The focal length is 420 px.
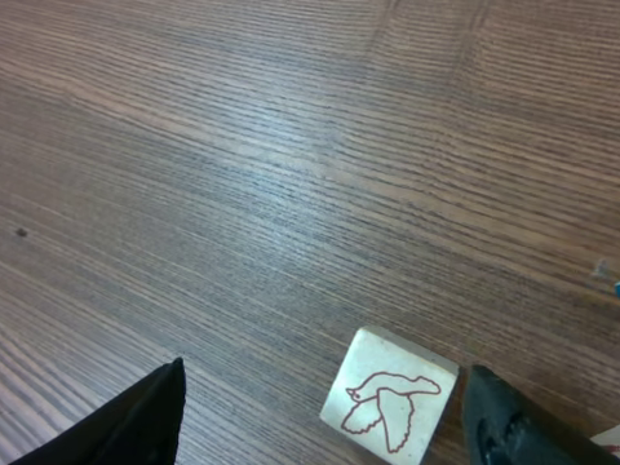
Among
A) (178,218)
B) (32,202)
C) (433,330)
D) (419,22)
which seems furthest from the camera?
(32,202)

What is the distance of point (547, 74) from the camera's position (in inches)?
5.75

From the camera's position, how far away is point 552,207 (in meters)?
0.137

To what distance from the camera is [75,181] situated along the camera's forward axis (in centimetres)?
22.0

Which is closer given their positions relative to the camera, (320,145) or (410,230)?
(410,230)

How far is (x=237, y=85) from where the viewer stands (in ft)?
0.640

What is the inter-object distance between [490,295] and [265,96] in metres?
0.125

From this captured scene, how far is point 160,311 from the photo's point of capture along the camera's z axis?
0.185 m

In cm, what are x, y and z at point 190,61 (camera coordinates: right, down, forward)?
(-5.9, -8.5, 20.8)

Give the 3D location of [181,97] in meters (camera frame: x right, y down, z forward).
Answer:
(-0.062, -0.066, 0.206)

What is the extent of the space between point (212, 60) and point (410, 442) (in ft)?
0.601

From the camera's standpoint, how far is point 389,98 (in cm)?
16.6

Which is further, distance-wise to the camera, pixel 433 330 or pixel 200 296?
pixel 200 296

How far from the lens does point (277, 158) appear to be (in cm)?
17.9

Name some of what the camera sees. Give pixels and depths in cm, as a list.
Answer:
- table (173, 154): 20.0 cm

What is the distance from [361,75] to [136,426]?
0.491ft

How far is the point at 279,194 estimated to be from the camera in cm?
17.5

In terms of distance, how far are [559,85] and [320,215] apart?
0.098 meters
